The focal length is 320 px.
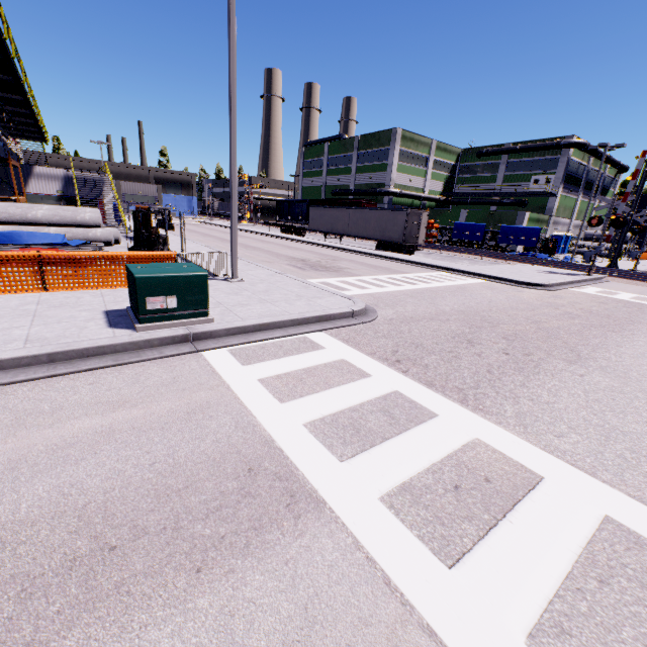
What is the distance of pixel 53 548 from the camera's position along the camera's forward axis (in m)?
2.56

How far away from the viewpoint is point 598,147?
1069 inches

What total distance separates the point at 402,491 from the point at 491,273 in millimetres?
18546

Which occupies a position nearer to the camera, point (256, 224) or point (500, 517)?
point (500, 517)

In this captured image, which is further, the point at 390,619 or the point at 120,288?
the point at 120,288

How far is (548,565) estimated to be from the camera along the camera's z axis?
108 inches

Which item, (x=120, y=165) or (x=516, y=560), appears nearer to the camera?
(x=516, y=560)

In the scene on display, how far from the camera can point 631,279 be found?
70.6ft

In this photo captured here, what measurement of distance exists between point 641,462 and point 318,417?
13.6 feet

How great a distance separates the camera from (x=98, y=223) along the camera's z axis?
18.1 m

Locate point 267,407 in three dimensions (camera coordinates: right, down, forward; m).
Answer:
(-0.80, 1.21, 4.62)

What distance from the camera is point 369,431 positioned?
14.1 feet

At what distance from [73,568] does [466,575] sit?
3.04 m

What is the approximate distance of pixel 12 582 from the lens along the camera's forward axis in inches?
91.0

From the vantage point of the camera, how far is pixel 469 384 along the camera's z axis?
5.79 m

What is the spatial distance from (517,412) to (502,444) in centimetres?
102

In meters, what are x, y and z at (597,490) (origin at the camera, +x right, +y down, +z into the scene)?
(3.04, 1.85, 3.59)

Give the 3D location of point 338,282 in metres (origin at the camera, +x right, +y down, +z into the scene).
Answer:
(0.64, -1.78, 14.04)

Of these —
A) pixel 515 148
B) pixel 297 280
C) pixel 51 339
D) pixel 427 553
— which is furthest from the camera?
pixel 515 148

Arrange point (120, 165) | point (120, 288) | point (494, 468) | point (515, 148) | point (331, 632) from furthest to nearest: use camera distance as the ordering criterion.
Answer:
point (120, 165)
point (515, 148)
point (120, 288)
point (494, 468)
point (331, 632)

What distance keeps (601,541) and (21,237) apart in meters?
20.9

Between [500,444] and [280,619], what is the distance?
3334 mm

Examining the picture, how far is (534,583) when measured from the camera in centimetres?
258
